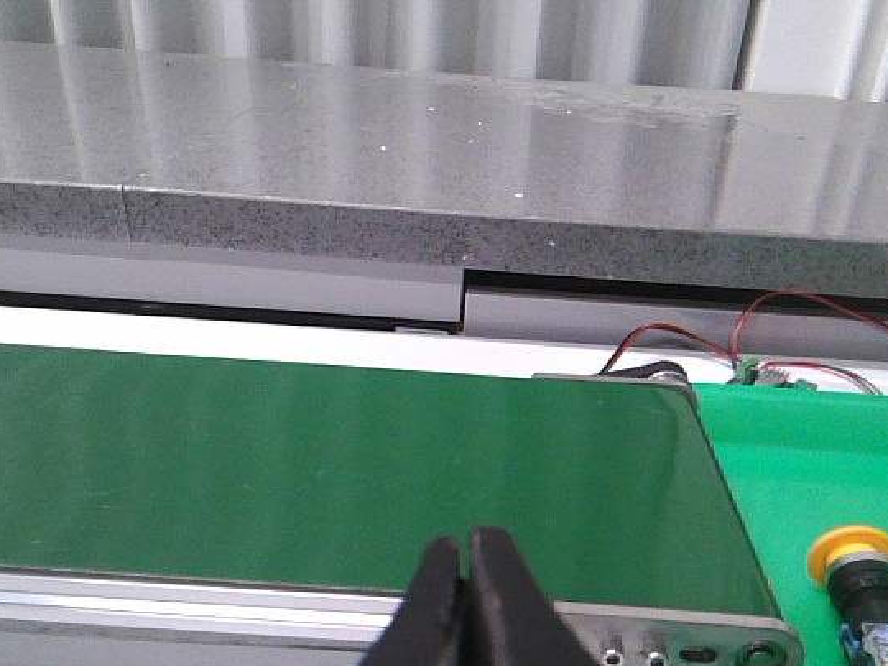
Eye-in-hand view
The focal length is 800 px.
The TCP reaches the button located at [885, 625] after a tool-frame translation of 15.2 centimeters right, 11.7 centimeters down and 14.4 centimeters forward.
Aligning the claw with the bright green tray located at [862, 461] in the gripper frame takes 21.1 centimeters right and 12.2 centimeters down.
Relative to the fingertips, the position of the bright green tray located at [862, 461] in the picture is higher.
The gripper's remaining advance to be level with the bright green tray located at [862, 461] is 28.6 centimeters.
